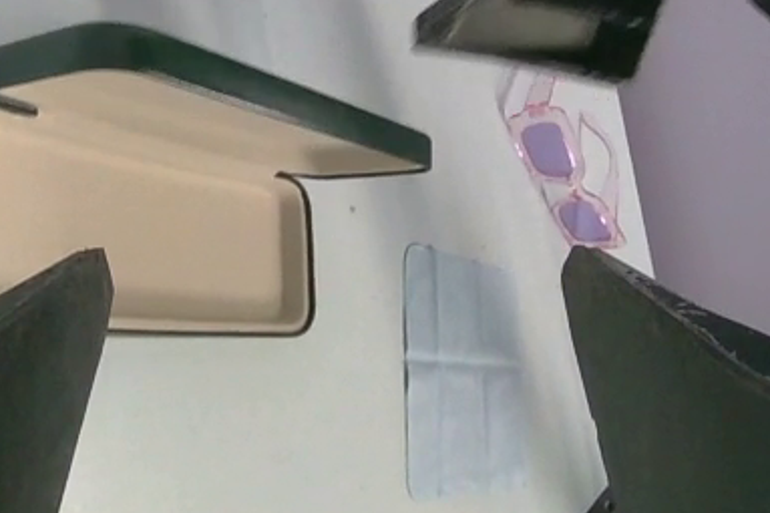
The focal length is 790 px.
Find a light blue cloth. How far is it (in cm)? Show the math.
Location: (467, 425)
Endpoints: (462, 259), (467, 492)
Span in pixels = √((467 - 462)² + (492 - 259)²) = 233 px
Real span ≈ 13.4 cm
Distance from the camera = focal length × real span / span in pixels = 790 × 13.4 / 233 = 45.4 cm
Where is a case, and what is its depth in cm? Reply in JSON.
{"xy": [127, 139], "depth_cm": 28.0}
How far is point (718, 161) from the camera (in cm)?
84.8
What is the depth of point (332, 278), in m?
0.379
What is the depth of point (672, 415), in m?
0.101
